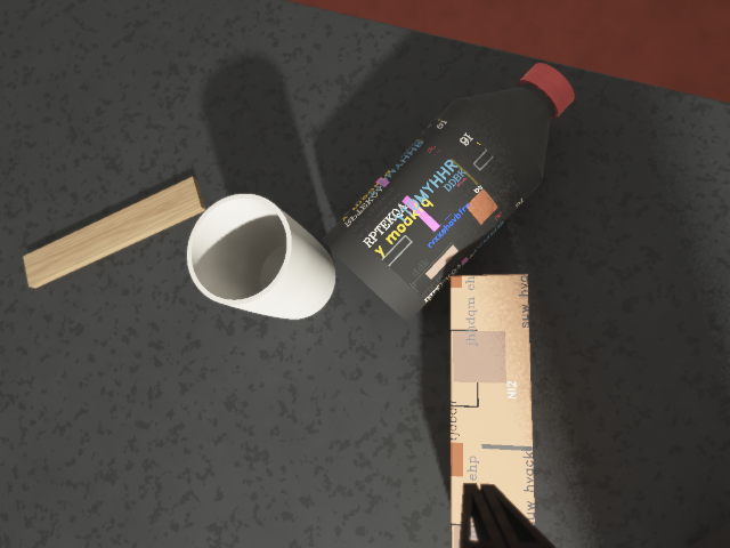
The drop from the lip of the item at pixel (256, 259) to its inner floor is 82 mm.
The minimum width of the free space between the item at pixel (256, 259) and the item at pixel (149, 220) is 60 mm.
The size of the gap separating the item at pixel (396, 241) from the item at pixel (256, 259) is 6 mm.
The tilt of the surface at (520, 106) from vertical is 54 degrees.
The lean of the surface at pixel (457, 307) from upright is 89 degrees.
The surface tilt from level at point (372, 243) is 1 degree.
